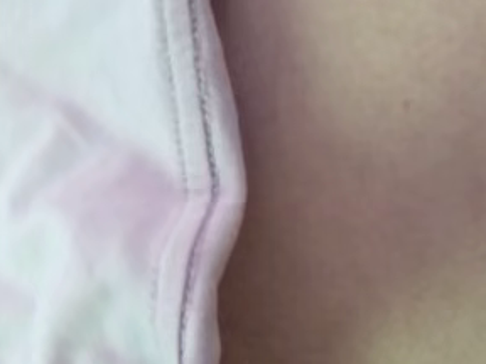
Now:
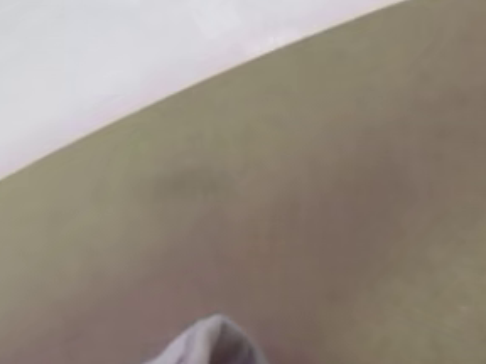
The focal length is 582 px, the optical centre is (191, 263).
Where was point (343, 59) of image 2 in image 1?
out of view
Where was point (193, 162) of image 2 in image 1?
out of view
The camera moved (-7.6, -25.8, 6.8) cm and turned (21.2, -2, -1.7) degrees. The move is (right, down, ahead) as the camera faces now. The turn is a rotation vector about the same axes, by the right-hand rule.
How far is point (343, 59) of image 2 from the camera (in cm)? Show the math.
In image 1: out of view, so can't triangulate
Depth ≈ 19.3 cm
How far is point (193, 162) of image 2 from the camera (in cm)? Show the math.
In image 1: out of view, so can't triangulate
Depth ≈ 20.3 cm
